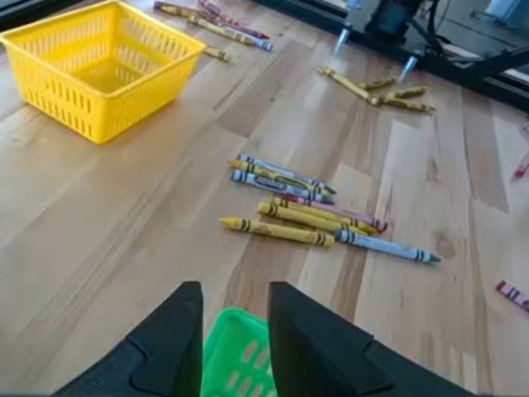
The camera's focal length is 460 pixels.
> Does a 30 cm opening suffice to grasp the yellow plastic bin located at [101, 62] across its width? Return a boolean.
true
